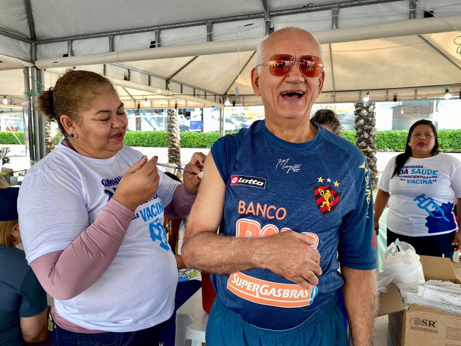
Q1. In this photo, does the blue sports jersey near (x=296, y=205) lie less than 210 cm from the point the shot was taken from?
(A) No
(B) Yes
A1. B

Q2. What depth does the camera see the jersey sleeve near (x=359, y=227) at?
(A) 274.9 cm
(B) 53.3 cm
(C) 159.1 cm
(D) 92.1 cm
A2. D

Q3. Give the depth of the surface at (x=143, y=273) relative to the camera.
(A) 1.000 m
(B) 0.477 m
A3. A

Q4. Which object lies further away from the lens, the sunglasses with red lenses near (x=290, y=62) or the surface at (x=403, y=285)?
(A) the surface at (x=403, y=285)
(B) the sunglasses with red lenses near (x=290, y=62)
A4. A

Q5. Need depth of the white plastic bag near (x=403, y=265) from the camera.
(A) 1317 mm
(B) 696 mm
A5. A

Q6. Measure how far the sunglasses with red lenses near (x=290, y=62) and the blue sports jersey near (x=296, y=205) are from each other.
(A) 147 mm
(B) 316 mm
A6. B

